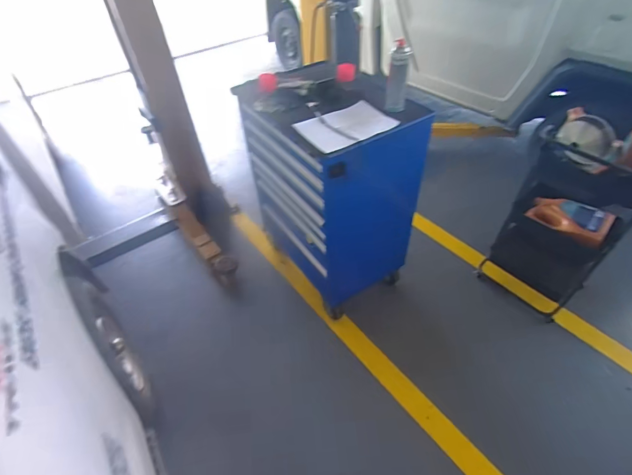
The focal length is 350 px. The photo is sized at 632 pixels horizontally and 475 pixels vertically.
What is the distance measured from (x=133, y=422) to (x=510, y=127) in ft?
9.10

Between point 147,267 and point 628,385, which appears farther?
point 147,267

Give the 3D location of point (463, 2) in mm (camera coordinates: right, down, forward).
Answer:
(936, -1490, 2213)

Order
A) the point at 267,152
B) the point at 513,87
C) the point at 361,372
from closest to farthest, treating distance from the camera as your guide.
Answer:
the point at 267,152
the point at 361,372
the point at 513,87

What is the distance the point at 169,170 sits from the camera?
219.1 cm

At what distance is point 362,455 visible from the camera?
1.51 metres

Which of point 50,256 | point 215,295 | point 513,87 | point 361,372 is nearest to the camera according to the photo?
point 50,256

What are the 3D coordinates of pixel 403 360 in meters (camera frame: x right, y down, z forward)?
(0.532, 0.746, 2.119)

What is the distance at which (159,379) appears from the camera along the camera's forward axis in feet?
5.45

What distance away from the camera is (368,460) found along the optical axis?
58.72 inches

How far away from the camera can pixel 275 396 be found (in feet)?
5.63

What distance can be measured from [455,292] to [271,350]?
1.06 meters

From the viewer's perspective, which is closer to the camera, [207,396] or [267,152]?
[267,152]

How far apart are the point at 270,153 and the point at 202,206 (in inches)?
36.77

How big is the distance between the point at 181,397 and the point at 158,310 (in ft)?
1.43

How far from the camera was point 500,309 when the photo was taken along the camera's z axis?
1799 millimetres

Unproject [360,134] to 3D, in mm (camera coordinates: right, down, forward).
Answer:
(141, -325, 1106)

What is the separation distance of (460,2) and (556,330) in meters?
2.03

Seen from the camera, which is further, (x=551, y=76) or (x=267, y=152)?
(x=551, y=76)

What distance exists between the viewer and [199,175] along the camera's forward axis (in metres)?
2.07

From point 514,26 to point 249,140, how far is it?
172.9 centimetres

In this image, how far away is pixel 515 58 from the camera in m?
2.08

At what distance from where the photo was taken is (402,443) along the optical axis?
56.81 inches
